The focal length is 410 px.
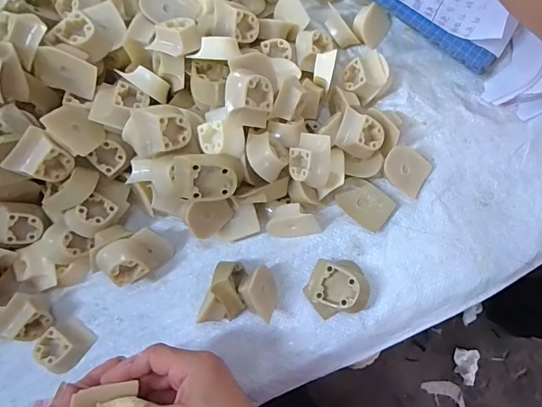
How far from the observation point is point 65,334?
43.1 centimetres

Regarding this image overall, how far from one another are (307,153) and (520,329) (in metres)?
0.64

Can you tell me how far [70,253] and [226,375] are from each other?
19.8 centimetres

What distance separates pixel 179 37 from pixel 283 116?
0.370 ft

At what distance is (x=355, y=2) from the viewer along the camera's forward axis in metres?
0.48

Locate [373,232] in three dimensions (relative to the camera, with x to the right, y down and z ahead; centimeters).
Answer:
(10.4, 2.9, 39.9)

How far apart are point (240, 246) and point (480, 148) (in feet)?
0.89

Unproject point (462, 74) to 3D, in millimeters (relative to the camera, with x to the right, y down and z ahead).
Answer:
(216, -145, 430)

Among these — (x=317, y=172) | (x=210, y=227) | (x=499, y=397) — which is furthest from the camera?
(x=499, y=397)

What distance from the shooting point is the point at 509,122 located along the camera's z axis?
40.2 centimetres

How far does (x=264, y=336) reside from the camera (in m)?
0.39

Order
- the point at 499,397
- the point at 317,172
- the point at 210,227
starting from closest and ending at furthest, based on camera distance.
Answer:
the point at 317,172 → the point at 210,227 → the point at 499,397

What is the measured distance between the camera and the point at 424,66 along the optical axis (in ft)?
1.43

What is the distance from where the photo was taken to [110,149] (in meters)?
0.41

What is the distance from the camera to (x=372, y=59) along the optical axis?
0.42 metres

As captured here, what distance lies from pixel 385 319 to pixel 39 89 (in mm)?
392

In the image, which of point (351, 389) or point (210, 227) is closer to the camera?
point (210, 227)

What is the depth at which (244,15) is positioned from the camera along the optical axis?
1.381 feet

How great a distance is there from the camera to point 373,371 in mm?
988

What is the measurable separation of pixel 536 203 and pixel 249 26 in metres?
0.34

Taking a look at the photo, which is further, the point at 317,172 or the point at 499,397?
the point at 499,397

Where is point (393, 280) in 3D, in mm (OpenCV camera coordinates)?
(120, 75, 384)

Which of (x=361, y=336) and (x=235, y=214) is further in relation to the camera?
(x=235, y=214)
